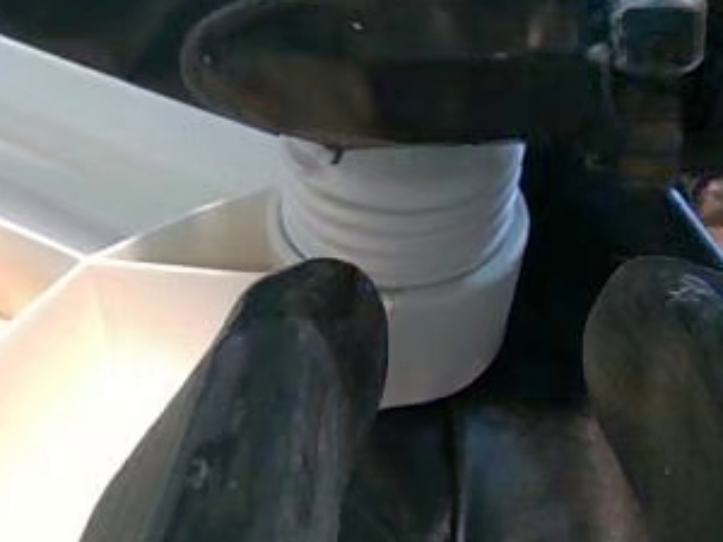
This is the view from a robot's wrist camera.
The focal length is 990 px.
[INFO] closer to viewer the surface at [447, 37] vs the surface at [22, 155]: the surface at [447, 37]
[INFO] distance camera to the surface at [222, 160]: 8 inches
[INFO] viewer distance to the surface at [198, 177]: 8 inches
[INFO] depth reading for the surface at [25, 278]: 8 inches
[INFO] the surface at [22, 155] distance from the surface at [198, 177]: 2 inches
